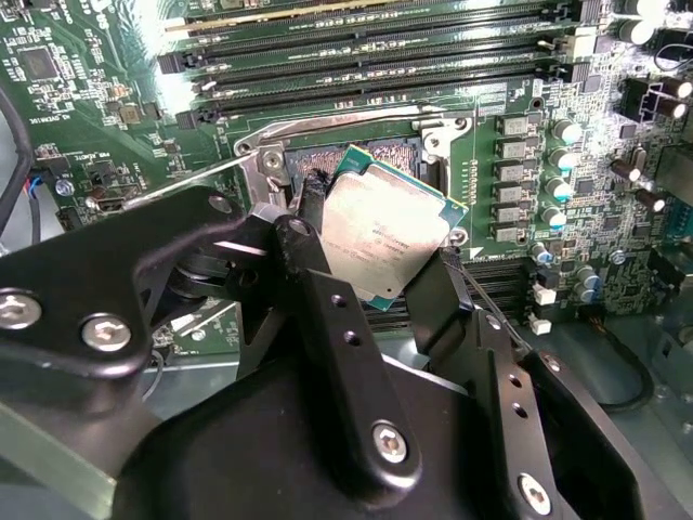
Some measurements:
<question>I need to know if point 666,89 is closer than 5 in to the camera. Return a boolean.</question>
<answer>False</answer>
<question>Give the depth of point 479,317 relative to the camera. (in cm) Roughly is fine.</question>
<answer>Approximately 12 cm.</answer>
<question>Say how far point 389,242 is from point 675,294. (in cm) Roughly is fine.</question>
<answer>Approximately 17 cm.</answer>
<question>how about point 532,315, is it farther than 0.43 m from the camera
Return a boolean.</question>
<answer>False</answer>
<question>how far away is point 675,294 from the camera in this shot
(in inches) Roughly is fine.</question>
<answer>Approximately 8 in.</answer>
